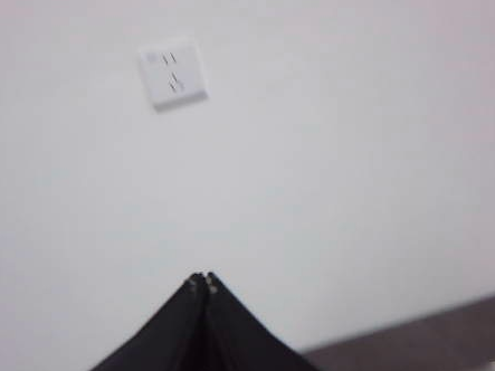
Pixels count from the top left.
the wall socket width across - 101 mm
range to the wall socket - 831 mm
